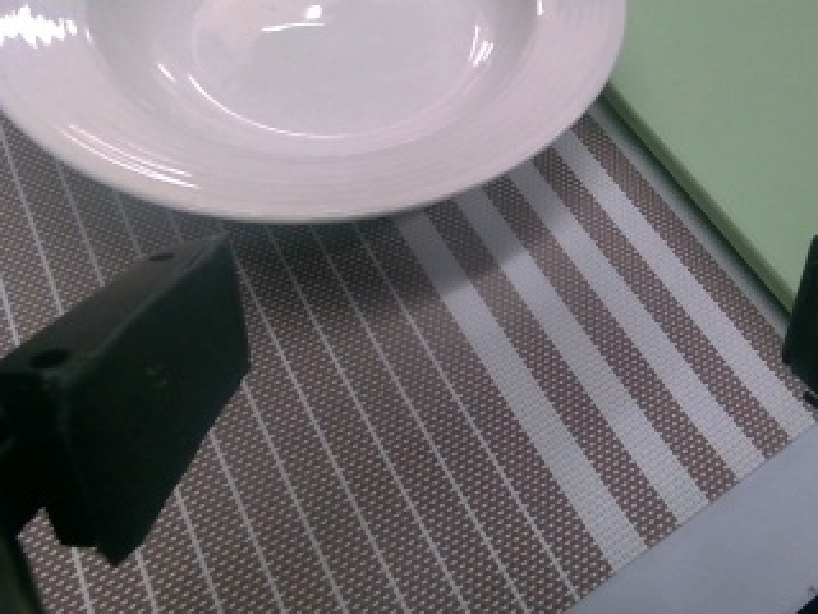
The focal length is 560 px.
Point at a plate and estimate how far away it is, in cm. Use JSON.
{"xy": [297, 88], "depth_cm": 19.9}
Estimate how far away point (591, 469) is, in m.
0.153
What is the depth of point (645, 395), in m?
0.165
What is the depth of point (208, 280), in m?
0.076
